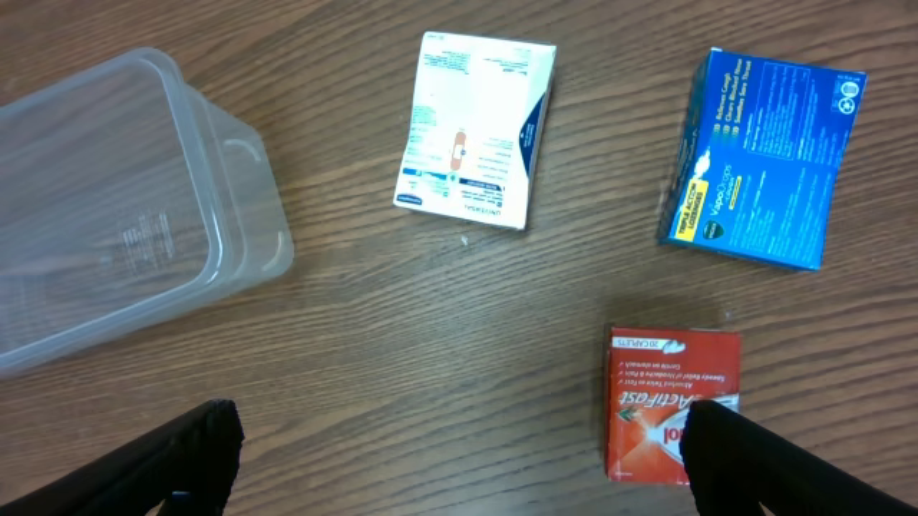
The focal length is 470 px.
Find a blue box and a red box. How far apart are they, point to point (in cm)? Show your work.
Blue box: pixel (772, 108), depth ≈ 25.7 cm
Red box: pixel (674, 366), depth ≈ 26.1 cm
Gap in the image plane ≈ 15.4 cm
Depth gap = 26.1 - 25.7 = 0.4 cm
Distance = √(gap in the image plane² + depth gap²) = √(15.4² + 0.4²) = 15.4 cm
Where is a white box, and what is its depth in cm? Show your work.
Pixel: (482, 83)
Opposite edges: (458, 217), (490, 39)
Apparent size = √((490 - 458)² + (217 - 39)²) = 181 px
Real size ≈ 10.7 cm
Distance = focal length · real size / apparent size = 470 · 10.7 / 181 = 27.8 cm
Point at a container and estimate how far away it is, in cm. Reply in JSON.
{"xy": [145, 231], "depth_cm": 35.0}
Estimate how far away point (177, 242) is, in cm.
34.6
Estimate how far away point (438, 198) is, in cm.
27.9
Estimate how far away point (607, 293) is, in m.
0.30
